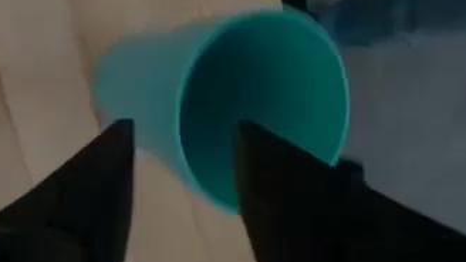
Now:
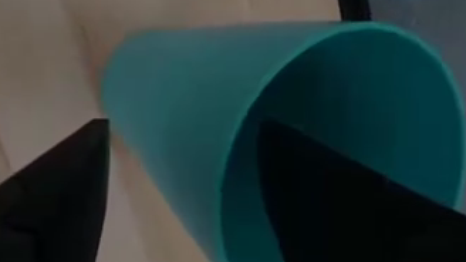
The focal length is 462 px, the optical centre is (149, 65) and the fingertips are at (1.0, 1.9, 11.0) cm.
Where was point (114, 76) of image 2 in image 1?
[105, 69]
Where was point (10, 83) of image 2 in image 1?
[25, 78]
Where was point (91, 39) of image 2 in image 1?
[89, 41]
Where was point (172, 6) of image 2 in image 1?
[152, 17]
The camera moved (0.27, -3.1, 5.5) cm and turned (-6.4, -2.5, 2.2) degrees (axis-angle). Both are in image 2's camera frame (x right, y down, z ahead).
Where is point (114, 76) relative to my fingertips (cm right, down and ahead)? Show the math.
Same point in image 1: (105, 69)
Lens distortion: small
Corrected for the turn = (105, 69) rotated by (6.4, 2.5, -2.2) degrees = (124, 19)
Shift in y = 19 - 76 = -57 px
Pixels from centre = 19 - 65 = -46 px
Depth = (focal length * move down - pixels from centre * move ahead) / shift = (462 * (-3.1) - (-46) * 5.5) / (-57) = (-1432.2 - (-253)) / (-57) = -1179.2 / (-57) = 20.7 cm
Right of the camera = (x - centre x) * depth / focal length = (114 - 149) * 20.7 / 462 = -1.6 cm
Down from the camera = (y - centre y) * depth / focal length = (76 - 65) * 20.7 / 462 = 0.5 cm
From the fingertips = (right, down, depth) - fingertips = (-1.6, 0.5, 20.7) - (1.0, 1.9, 11.0) = (-2.6, -1.4, 9.7) cm
Between the fingers? no
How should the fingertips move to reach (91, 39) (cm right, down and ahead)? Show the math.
Same point in image 1: (89, 41)
Lens distortion: small
Corrected for the turn = (89, 41) rotated by (6.4, 2.5, -2.2) degrees = (107, -9)
Shift in y = -9 - 39 = -48 px
Pixels from centre = -9 - 65 = -74 px
Depth = (focal length * move down - pixels from centre * move ahead) / shift = (462 * (-3.1) - (-74) * 5.5) / (-48) = (-1432.2 - (-407)) / (-48) = -1025.2 / (-48) = 21.4 cm
Right of the camera = (x - centre x) * depth / focal length = (91 - 149) * 21.4 / 462 = -2.7 cm
Down from the camera = (y - centre y) * depth / focal length = (39 - 65) * 21.4 / 462 = -1.2 cm
From the fingertips = (right, down, depth) - fingertips = (-2.7, -1.2, 21.4) - (1.0, 1.9, 11.0) = (-3.7, -3.1, 10.4) cm
Between the fingers? no
